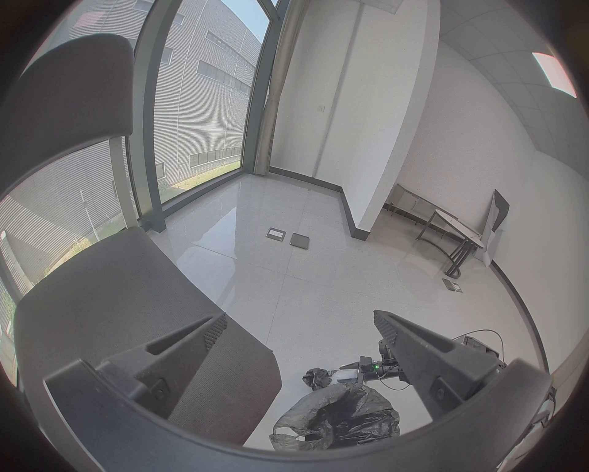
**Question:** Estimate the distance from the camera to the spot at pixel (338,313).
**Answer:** approximately 2.2 feet

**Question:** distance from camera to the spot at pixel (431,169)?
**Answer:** approximately 5.8 feet

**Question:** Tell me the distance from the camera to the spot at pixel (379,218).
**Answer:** approximately 6.1 feet

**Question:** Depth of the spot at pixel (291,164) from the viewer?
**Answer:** approximately 7.2 feet

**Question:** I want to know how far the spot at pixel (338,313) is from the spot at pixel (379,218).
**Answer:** approximately 5.2 feet

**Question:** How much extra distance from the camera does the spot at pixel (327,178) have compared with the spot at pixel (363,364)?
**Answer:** approximately 6.1 feet

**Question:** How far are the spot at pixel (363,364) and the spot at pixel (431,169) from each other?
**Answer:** approximately 8.7 feet

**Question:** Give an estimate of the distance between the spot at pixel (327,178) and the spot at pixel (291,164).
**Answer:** approximately 1.9 feet

